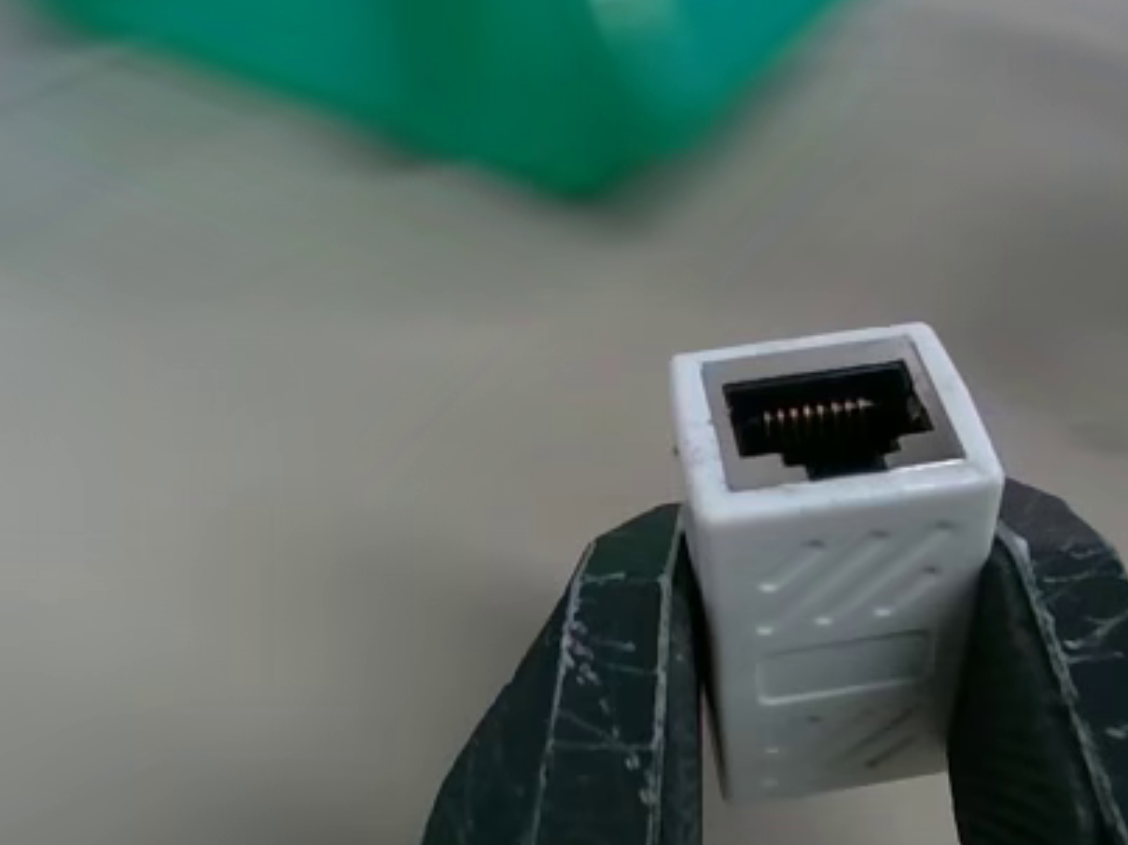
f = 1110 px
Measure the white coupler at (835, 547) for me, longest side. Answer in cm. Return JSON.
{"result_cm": 3.6}
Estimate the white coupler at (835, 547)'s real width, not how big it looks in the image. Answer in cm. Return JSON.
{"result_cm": 2.1}
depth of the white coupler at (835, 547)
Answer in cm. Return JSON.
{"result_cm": 7.6}
